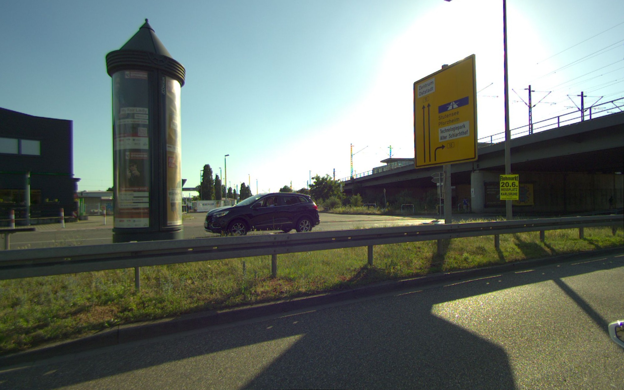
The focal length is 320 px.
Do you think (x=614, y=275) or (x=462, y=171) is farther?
(x=462, y=171)

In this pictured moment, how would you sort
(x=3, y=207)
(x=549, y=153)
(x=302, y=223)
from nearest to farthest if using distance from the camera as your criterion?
1. (x=302, y=223)
2. (x=3, y=207)
3. (x=549, y=153)

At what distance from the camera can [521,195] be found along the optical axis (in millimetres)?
38753

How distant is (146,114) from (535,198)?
45001 millimetres

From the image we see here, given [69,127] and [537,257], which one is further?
[69,127]

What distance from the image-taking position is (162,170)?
24.2 ft

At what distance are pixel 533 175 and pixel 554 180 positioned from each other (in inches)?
144

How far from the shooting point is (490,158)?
116ft

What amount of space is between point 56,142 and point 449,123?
27.1 m

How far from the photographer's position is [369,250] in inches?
251

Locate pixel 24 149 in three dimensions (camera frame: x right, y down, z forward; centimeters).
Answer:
(-2053, -328, 2265)

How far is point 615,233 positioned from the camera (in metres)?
9.70

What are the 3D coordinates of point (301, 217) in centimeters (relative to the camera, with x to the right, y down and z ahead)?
(-51, 75, 1240)

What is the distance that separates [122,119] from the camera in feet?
23.3

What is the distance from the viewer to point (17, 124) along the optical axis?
22.3m

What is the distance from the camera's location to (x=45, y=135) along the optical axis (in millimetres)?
23384

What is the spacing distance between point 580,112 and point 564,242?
843 inches

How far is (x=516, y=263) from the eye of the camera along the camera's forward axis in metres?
6.77

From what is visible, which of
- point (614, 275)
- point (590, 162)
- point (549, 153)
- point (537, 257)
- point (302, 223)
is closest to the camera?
point (614, 275)

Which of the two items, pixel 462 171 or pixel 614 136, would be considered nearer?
pixel 614 136

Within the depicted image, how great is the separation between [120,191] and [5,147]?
22.8 m

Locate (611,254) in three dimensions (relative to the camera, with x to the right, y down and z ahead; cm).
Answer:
(721, 134, 775)

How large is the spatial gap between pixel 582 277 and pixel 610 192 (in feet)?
173
